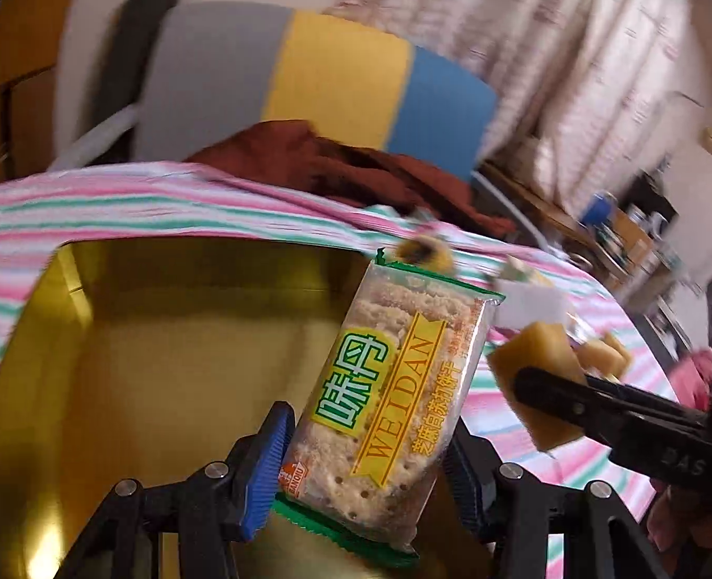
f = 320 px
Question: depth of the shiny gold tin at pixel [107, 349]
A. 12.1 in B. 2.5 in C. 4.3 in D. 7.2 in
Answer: D.

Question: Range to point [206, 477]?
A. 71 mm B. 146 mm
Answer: A.

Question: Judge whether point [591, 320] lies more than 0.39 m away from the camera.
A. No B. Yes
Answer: B.

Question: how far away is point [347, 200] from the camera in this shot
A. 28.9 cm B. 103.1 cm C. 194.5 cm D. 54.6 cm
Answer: D.

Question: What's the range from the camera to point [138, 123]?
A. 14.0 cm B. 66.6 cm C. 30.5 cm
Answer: B.

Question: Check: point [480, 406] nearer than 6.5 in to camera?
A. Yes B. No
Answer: B.

